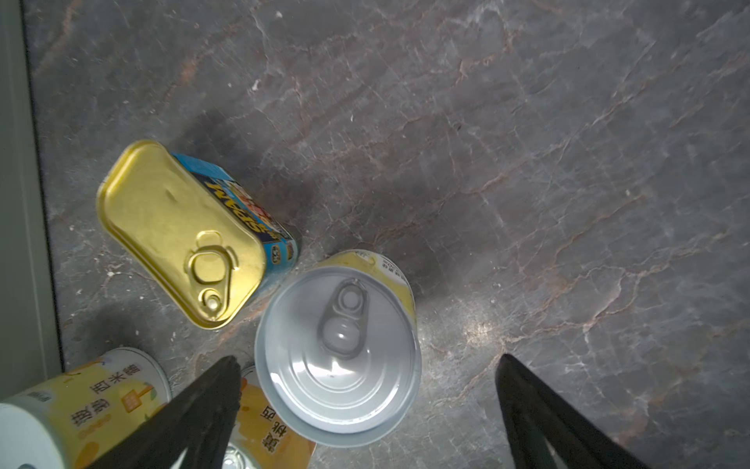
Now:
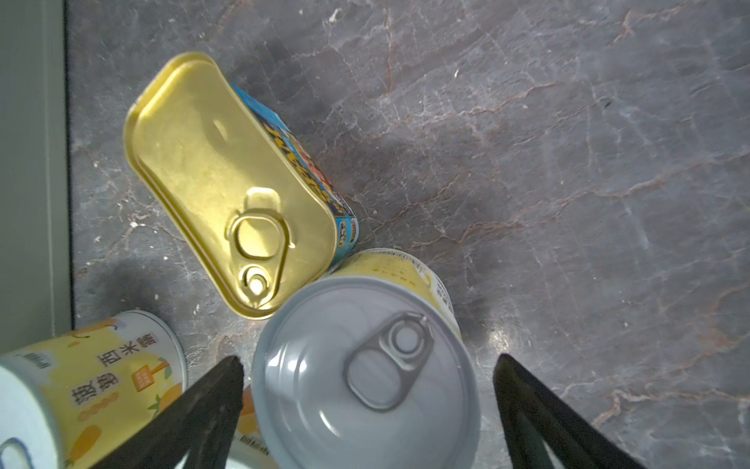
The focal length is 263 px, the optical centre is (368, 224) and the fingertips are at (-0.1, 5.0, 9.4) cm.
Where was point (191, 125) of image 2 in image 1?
[149, 192]
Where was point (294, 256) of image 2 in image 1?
[238, 276]
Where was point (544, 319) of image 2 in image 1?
[443, 292]
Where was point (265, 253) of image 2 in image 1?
[216, 278]
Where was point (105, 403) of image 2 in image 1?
[100, 423]
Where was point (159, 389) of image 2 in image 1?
[147, 409]
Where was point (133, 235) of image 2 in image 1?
[111, 283]
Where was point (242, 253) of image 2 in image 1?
[199, 281]
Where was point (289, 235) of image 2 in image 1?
[232, 262]
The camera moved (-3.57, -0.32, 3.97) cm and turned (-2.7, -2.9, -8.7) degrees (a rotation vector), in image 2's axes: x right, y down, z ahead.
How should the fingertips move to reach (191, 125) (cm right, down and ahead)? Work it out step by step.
Match in image 1: (149, 192)
Lens distortion: small, but non-square pixels can throw off triangulation
Depth by eye ≈ 10.6 cm
Right of the camera ≈ -7.1 cm
Down from the camera ≈ -3.7 cm
Offset = (right, down, depth) − fingertips = (-7.1, -3.7, 10.6) − (-0.1, 5.0, 9.4) = (-7.0, -8.7, 1.2) cm
Between the fingers? no
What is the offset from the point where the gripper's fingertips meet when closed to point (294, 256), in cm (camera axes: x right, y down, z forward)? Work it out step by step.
Match in image 1: (238, 276)
Lens distortion: small
Without the rotation = (238, 276) rotated by (2.7, 2.9, 8.7) degrees = (250, 244)
Disparity in x = 250 − 294 = -44 px
Pixels from centre = 250 − 368 = -118 px
Depth = (focal length × move right − pixels from centre × move ahead) ÷ disparity = (263 × (-3.57) − (-118) × 3.97) ÷ (-44) = (-938.91 − (-468.46)) ÷ (-44) = -470.45 ÷ (-44) = 10.7 cm
Right of the camera = (x − centre x) × depth ÷ focal length = (294 − 368) × 10.7 ÷ 263 = -3.0 cm
Down from the camera = (y − centre y) × depth ÷ focal length = (256 − 224) × 10.7 ÷ 263 = 1.3 cm
Offset = (right, down, depth) − fingertips = (-3.0, 1.3, 10.7) − (-0.1, 5.0, 9.4) = (-2.9, -3.7, 1.3) cm
Between the fingers? no
